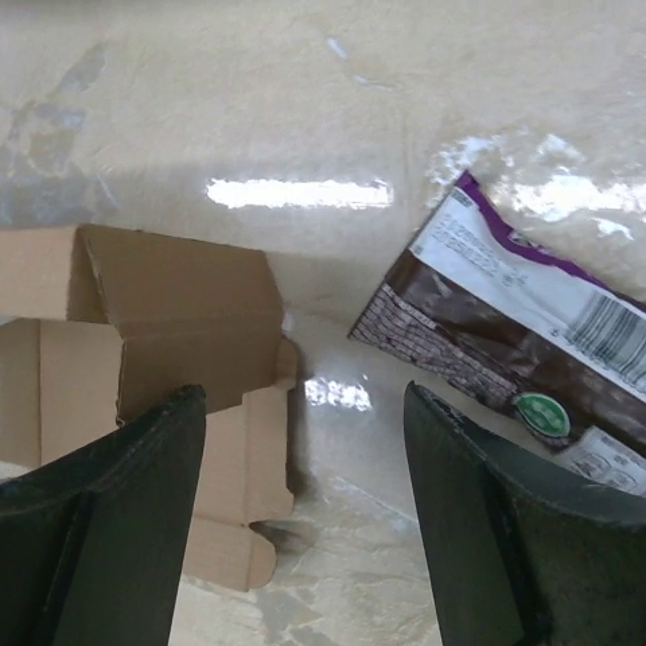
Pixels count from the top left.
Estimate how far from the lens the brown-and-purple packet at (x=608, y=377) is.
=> About 0.132 m.
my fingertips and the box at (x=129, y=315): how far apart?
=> About 0.051 m.
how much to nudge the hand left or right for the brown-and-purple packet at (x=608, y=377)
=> Right by 0.077 m.
